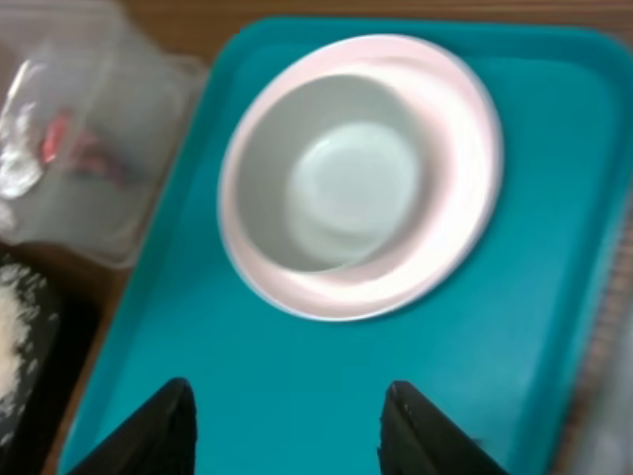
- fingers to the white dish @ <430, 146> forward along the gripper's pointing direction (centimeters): 23.5
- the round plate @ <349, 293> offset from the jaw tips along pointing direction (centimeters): 19.7
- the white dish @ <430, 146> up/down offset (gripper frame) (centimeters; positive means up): -2.1
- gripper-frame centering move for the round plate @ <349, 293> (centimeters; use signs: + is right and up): [3.7, -10.2]
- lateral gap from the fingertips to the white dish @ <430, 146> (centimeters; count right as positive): 8.6
